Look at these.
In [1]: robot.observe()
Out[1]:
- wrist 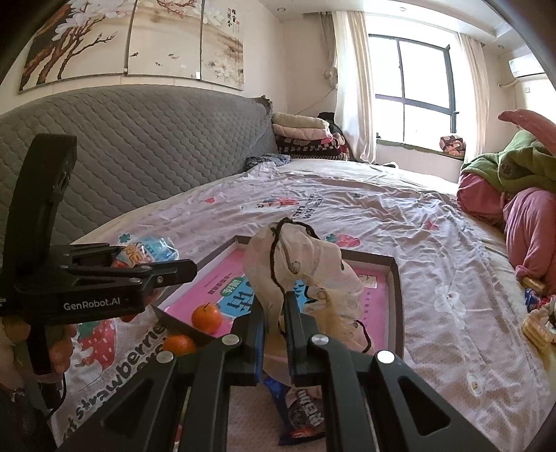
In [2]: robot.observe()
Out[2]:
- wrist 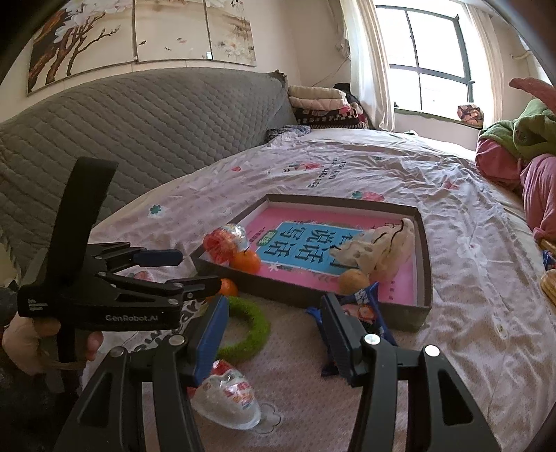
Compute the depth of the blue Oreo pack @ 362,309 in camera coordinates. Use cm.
15.9
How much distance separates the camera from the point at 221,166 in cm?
76.8
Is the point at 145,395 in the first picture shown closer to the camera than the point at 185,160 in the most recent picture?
Yes
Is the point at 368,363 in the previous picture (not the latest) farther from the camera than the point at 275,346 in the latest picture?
No
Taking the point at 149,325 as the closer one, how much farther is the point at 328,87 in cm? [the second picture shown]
200.5
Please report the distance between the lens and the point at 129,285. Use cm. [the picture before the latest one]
9.4
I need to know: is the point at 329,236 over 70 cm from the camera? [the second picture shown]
No
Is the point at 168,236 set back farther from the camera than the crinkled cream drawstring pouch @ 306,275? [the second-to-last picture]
Yes
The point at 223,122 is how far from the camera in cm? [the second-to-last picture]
115.1
